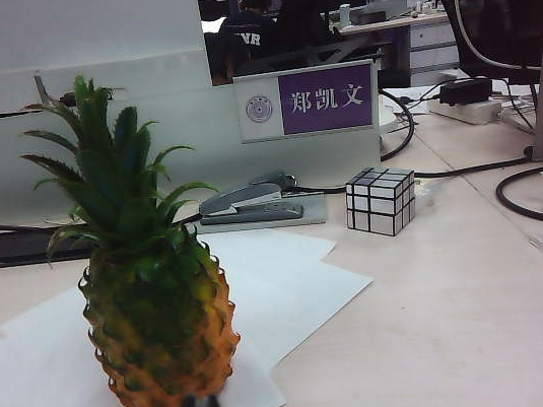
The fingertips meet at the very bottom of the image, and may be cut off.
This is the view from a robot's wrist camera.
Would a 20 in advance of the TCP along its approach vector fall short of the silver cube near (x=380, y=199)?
no
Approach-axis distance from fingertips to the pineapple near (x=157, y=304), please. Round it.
14 cm
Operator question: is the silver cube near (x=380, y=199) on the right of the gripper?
yes
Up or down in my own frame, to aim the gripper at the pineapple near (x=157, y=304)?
down
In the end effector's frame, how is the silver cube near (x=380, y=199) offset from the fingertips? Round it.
15 cm right, 16 cm down and 38 cm forward
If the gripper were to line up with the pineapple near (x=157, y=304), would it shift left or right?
left
